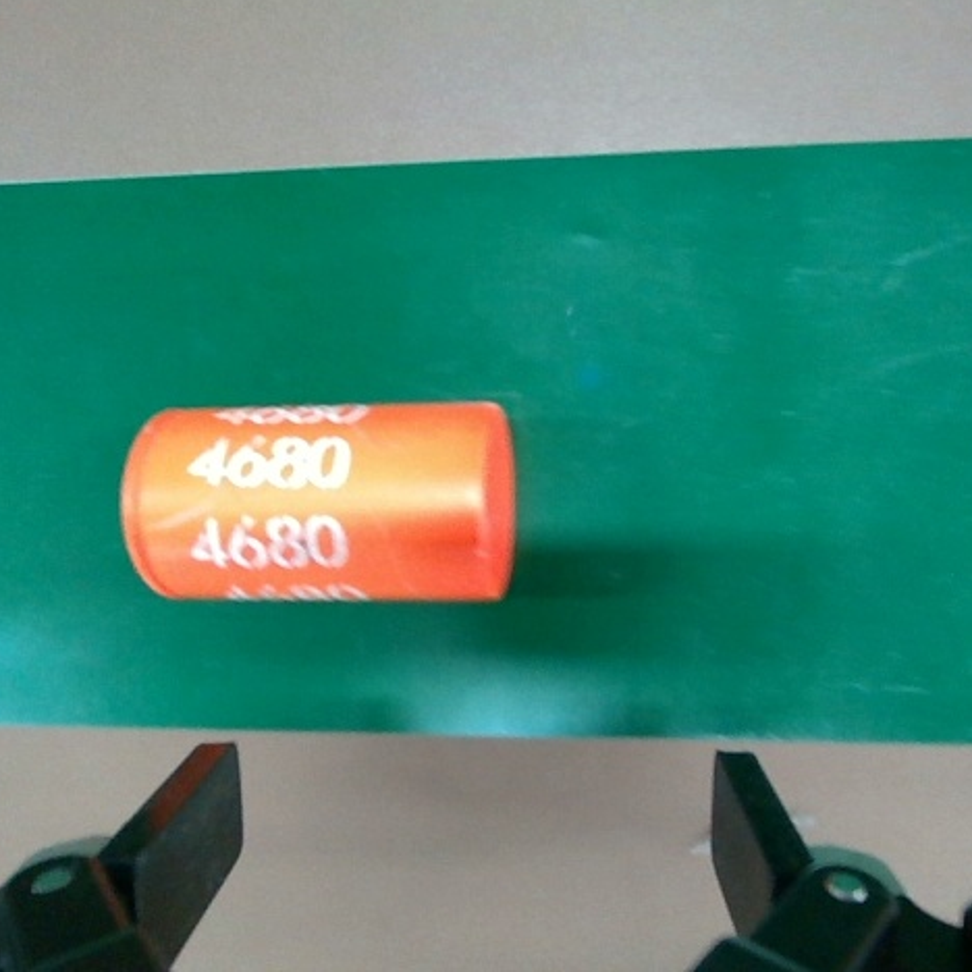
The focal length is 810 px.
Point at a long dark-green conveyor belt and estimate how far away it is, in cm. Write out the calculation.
Pixel: (852, 401)
Edge pixels: (531, 160), (531, 734)
Size in pixels = 734 - 160 = 574 px
Actual size: about 14.7 cm
Distance from the camera = focal length * actual size / size in pixels = 810 * 14.7 / 574 = 20.7 cm
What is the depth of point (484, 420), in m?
0.172
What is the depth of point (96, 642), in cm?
22.0
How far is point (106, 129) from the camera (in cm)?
28.0
